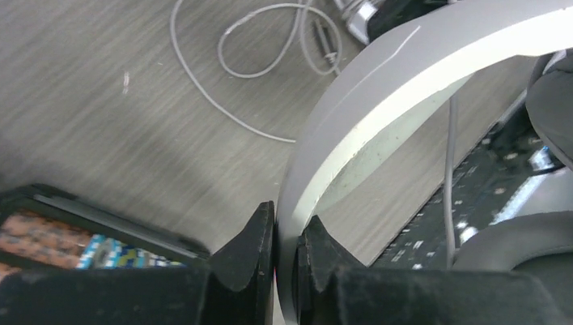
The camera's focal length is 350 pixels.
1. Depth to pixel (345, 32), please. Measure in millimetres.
About 449 mm from the camera.
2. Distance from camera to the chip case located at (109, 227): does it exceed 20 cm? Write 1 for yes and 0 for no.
1
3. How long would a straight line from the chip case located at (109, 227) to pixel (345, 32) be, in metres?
My estimate is 0.355 m.
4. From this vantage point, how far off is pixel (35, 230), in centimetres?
Somewhere near 30.9 cm.
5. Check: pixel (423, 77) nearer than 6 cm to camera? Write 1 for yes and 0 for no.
0
